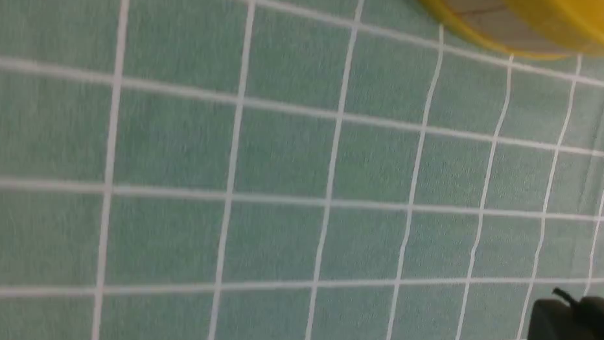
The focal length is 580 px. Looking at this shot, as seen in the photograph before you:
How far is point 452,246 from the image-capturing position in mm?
307

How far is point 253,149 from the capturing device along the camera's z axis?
0.25 m

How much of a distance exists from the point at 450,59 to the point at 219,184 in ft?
0.42

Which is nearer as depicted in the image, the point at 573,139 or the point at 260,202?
the point at 260,202

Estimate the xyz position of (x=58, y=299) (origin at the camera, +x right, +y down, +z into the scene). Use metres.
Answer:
(-0.094, 0.050, 0.232)

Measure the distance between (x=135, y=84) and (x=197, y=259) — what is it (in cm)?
7.6

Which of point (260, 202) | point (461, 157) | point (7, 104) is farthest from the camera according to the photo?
point (461, 157)

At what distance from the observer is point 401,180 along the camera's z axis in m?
0.29

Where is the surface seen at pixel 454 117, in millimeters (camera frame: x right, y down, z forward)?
(77, -27, 293)

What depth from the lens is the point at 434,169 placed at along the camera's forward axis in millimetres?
293

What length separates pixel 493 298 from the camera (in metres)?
0.33

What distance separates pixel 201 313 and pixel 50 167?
0.09 metres

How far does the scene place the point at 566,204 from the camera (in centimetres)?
33.5

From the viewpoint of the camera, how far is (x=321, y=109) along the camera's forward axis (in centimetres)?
26.2

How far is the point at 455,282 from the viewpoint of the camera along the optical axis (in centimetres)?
31.3

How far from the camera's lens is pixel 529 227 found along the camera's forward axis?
1.072ft

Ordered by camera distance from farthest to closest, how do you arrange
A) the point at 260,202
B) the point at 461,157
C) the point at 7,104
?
the point at 461,157
the point at 260,202
the point at 7,104

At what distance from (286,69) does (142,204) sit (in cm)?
8.1

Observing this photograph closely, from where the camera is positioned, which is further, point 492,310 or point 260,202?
point 492,310

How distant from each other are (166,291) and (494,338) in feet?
0.64

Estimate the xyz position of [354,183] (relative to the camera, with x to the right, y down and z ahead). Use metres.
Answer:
(0.025, 0.006, 0.276)

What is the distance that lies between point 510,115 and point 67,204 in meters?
0.22

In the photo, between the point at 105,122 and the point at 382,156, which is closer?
the point at 105,122
